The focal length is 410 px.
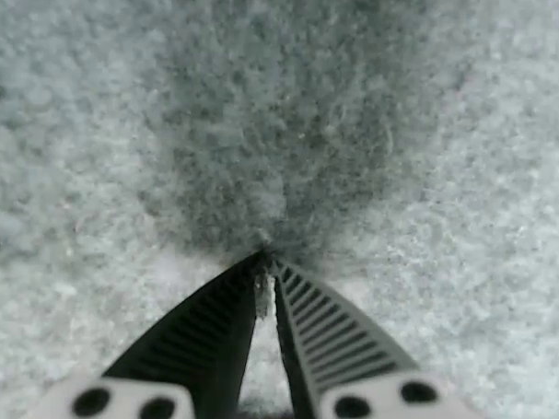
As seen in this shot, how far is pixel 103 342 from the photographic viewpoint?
121 mm

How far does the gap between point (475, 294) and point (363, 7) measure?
0.313 ft

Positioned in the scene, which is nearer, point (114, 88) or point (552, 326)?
point (114, 88)

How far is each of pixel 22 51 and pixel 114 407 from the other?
0.262 ft

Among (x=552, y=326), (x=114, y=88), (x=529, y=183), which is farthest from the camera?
(x=552, y=326)

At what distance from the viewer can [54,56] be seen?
9.6 centimetres

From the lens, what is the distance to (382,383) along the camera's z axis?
7.6 centimetres

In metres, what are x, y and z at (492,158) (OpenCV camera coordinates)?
(0.062, -0.015, 0.122)

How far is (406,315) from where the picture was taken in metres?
0.135

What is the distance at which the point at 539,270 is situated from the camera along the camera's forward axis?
0.139 metres

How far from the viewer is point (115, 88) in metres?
0.100

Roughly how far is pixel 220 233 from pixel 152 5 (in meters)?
0.059

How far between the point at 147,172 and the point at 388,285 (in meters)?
0.079

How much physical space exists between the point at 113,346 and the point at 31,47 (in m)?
0.082

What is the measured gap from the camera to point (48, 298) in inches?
4.51

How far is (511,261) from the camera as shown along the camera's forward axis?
13.6 centimetres

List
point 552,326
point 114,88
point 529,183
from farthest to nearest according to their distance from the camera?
point 552,326
point 529,183
point 114,88

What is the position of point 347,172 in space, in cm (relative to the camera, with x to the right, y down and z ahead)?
(1.9, -1.0, 11.6)

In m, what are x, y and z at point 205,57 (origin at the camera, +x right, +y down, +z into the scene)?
(-0.018, -0.037, 0.101)

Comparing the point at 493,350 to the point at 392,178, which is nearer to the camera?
the point at 392,178

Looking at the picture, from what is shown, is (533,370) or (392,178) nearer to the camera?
(392,178)

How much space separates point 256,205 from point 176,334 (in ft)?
0.130

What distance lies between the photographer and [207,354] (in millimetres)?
92
